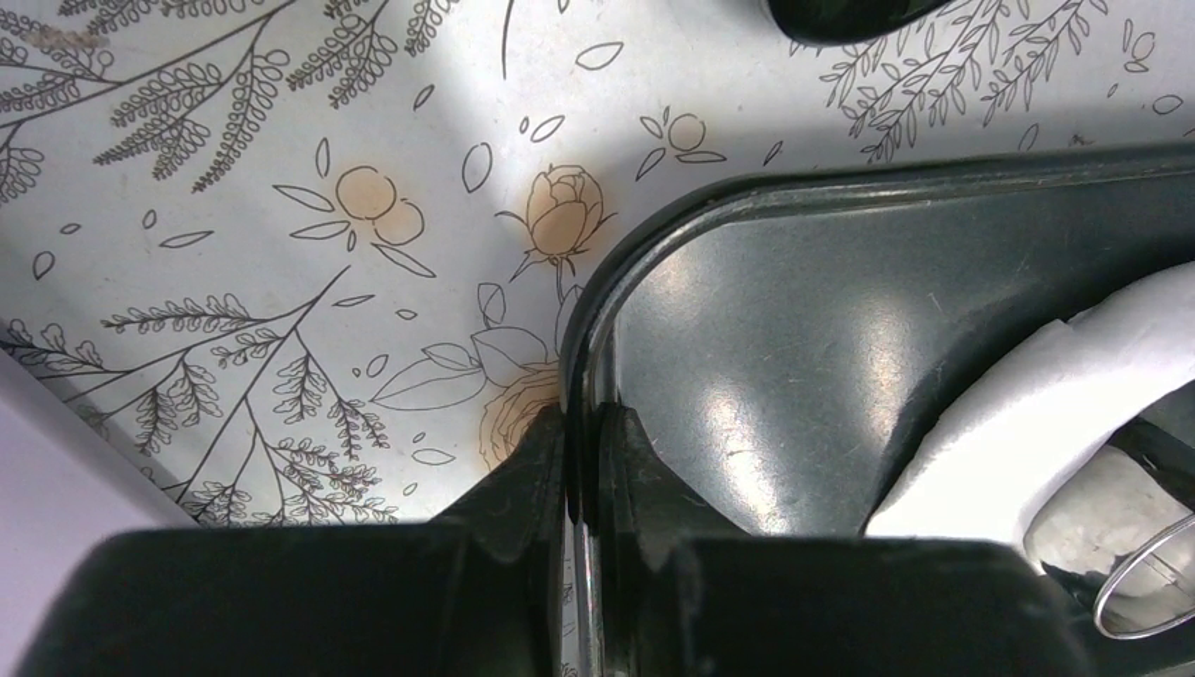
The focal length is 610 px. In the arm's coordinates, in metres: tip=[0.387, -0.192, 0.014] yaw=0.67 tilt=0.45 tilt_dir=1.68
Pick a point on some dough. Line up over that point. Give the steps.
Dough: at (1043, 409)
Spot straight below the gripper: (587, 412)
Offset right in the image: about 0.136 m
Offset up in the image: about -0.015 m
Image right, in the arm's axes = (cos(yaw), sin(yaw)) = (cos(0.67), sin(0.67)) = (0.784, 0.621)
Image up, in the arm's axes = (-sin(yaw), cos(yaw)) = (-0.621, 0.784)
Move = offset right * image right + offset up * image up = 0.136 * (0.784, 0.621) + (-0.015) * (-0.621, 0.784) = (0.116, 0.073) m
Goal = tip + move = (0.387, -0.192) + (0.116, 0.073) = (0.503, -0.119) m
Length of the move = sqrt(0.116^2 + 0.073^2) = 0.137 m
Lined up to begin with (within 0.02 m)? 0.137 >= 0.02, so no
